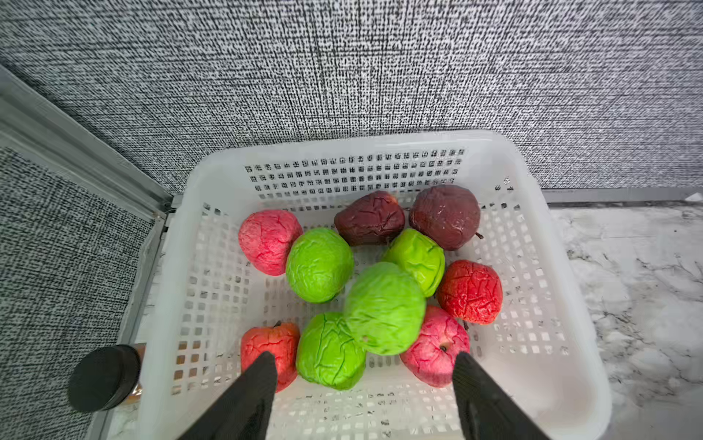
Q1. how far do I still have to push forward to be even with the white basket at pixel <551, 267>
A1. about 116 millimeters

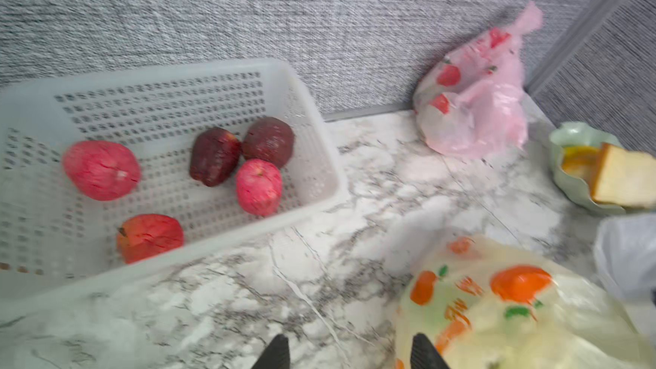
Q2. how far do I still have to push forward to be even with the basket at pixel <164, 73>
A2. about 314 millimeters

